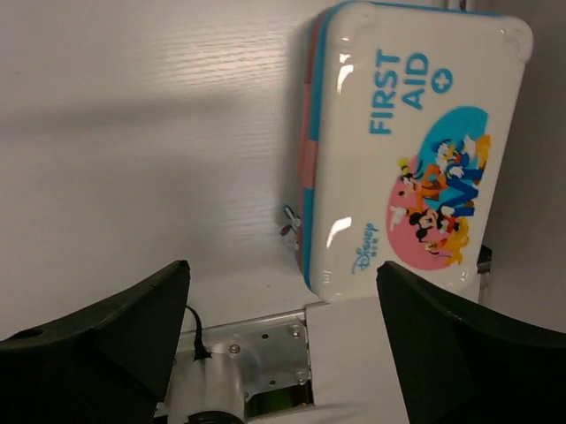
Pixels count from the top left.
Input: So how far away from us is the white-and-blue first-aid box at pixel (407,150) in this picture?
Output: 23.0 centimeters
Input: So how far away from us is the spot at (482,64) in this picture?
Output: 22.0 centimeters
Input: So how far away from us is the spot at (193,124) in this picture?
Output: 26.8 centimeters
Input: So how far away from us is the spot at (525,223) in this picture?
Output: 31.0 centimeters
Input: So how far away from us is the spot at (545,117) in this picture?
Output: 27.3 centimeters
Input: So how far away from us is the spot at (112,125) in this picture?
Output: 25.7 centimeters
